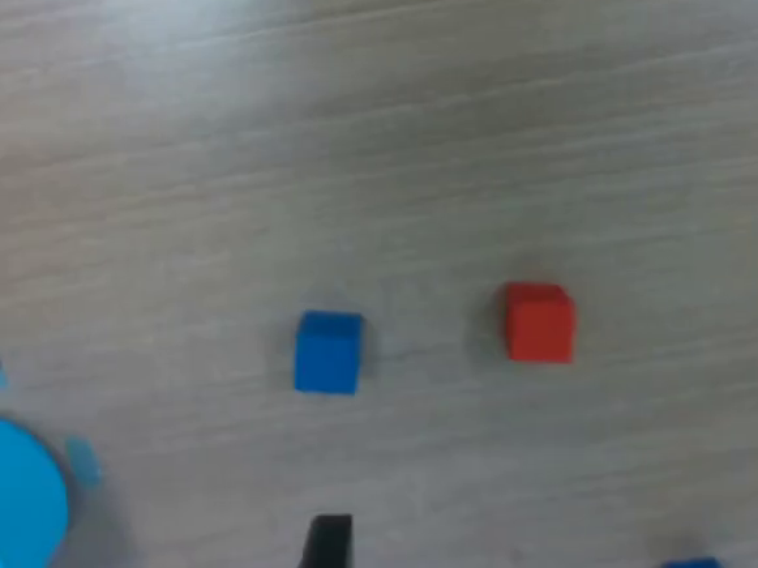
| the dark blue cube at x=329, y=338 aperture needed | 2.6cm |
